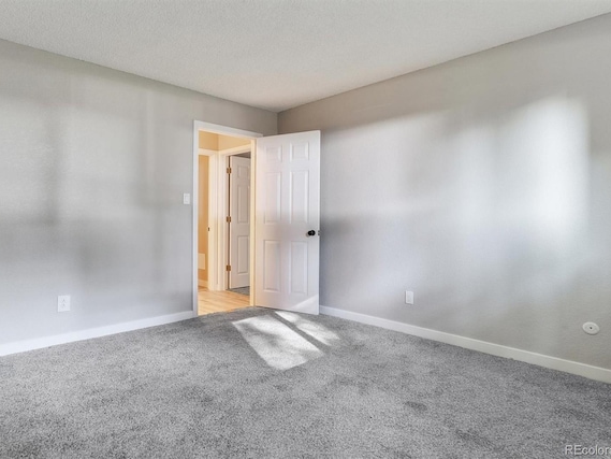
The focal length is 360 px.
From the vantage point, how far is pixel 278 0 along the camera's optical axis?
2253 millimetres

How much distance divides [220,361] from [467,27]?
3.02m

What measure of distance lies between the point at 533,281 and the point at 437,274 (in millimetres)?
729

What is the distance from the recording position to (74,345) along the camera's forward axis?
9.56 feet

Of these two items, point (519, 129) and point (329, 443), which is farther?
point (519, 129)

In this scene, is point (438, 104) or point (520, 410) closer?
point (520, 410)

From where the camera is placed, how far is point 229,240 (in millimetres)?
5572

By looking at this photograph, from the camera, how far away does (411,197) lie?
344 cm

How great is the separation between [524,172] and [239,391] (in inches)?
101

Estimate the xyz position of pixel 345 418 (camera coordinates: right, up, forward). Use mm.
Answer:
(206, -993, 1894)

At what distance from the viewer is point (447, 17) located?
2490mm

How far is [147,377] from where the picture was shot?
2339 mm

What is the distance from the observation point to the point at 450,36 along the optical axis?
2.75 meters

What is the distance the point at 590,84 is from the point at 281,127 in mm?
3184

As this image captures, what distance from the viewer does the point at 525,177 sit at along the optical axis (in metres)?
2.78

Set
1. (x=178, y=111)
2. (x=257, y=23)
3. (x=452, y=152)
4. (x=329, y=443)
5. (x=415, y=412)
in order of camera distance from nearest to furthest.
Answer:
(x=329, y=443)
(x=415, y=412)
(x=257, y=23)
(x=452, y=152)
(x=178, y=111)

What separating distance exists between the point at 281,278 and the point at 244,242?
66.2 inches

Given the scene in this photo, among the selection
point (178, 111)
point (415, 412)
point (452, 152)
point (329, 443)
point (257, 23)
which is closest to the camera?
point (329, 443)

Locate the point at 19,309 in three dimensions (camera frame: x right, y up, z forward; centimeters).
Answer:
(-227, -63, 276)

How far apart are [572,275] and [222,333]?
2.82 metres

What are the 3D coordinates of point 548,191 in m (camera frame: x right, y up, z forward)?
(1.76, 0.27, 2.69)

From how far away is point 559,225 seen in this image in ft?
8.66

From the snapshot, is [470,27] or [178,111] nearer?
[470,27]
